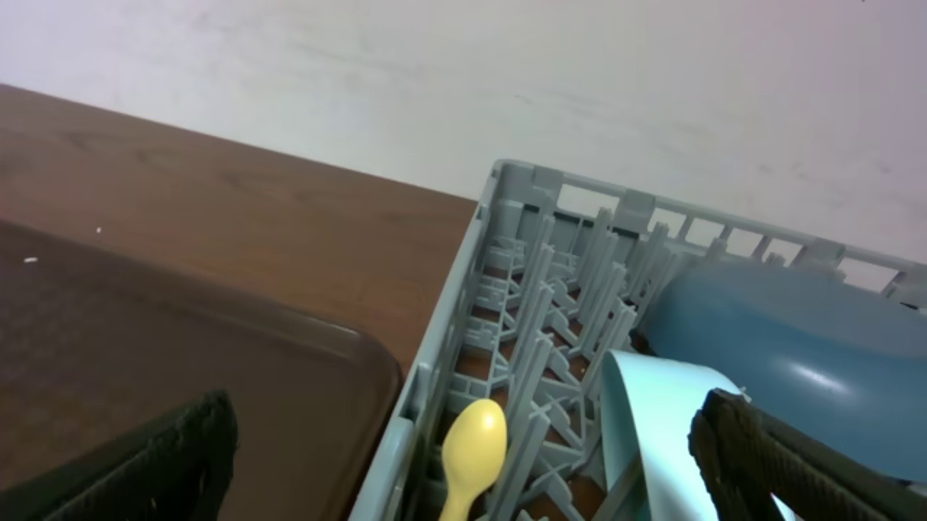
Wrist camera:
* **tip-to-smooth yellow spoon offset:** Right: 1 centimetre, then down: 12 centimetres, then forward: 11 centimetres
